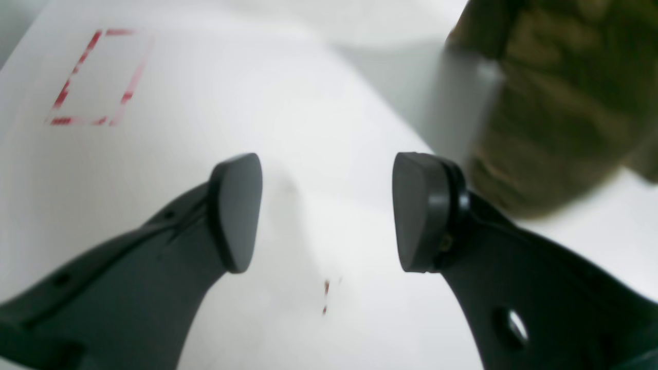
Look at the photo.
### Give the depth of the surface at 423,263 relative to the camera. Use metres. Leave out the unit.
0.088

### Compute the depth of the surface at 322,313 in camera coordinates. Use metres. Leave out the unit.
0.203

### Which would the camera see as farther away: the surface at 88,97 or the surface at 353,328?
surface at 88,97

### How far is the surface at 53,126 from me, looking through this camera? Use metres. Leave out the unit.
0.283

### Out of the surface at 83,74 and the surface at 19,165, which is closer in?
surface at 19,165

